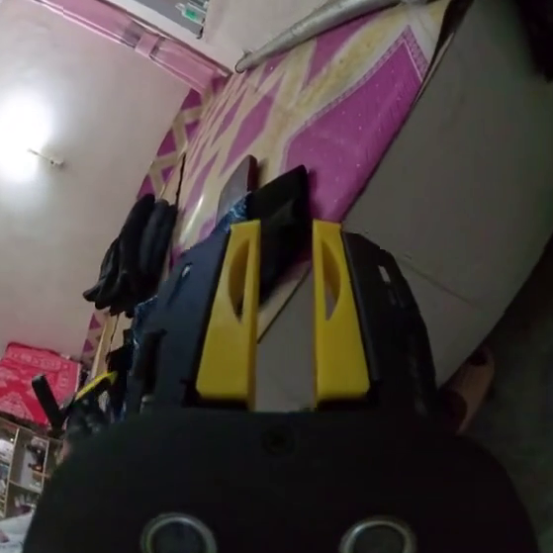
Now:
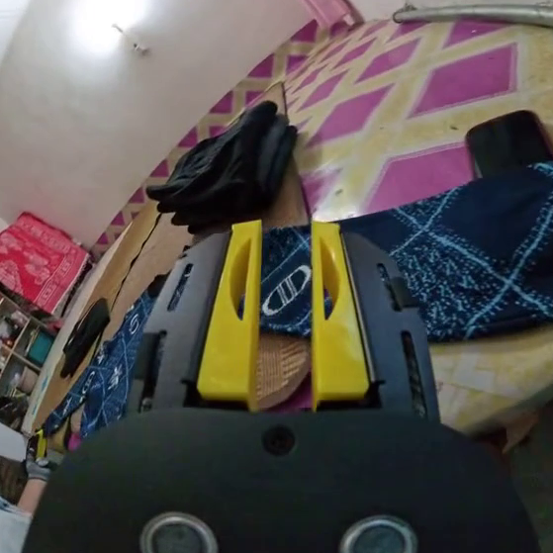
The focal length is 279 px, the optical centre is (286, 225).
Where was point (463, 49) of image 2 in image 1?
[260, 92]
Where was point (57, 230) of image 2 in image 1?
[44, 350]
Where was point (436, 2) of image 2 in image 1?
[259, 43]
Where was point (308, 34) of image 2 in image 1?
[193, 100]
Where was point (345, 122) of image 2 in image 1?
[196, 193]
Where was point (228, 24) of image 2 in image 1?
[123, 117]
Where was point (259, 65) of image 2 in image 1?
[163, 143]
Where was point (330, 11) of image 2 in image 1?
[201, 75]
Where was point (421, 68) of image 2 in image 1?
[237, 123]
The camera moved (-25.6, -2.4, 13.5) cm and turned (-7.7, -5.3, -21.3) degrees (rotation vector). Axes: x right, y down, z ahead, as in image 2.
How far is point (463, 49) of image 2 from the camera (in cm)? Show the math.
Same point in image 1: (260, 92)
Lens distortion: too large to triangulate
Estimated depth ≈ 47.1 cm
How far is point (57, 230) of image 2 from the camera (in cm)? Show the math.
Same point in image 1: (44, 350)
Lens distortion: too large to triangulate
Estimated depth ≈ 258.2 cm
